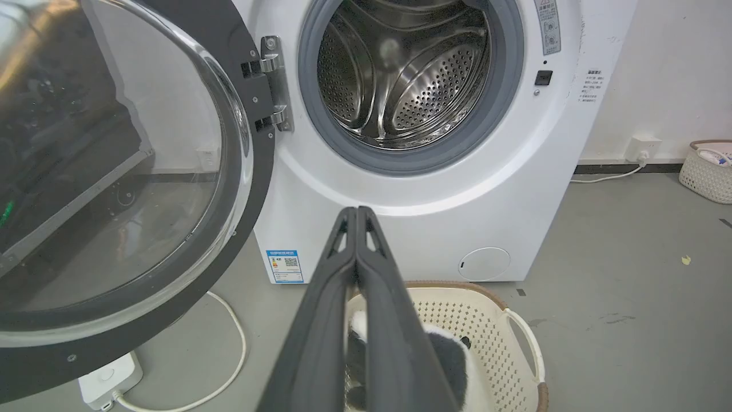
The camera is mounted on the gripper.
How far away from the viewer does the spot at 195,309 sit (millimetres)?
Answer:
Estimated at 647 mm.
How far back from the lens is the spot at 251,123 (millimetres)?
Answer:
374 mm from the camera.
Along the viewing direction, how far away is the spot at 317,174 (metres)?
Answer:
The depth is 0.515 m.
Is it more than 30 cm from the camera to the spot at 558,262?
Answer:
yes
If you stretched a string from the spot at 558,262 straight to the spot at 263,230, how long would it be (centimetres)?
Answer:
Straight line: 74.8 cm.
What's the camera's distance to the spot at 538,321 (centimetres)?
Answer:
Estimated at 60.0 cm.
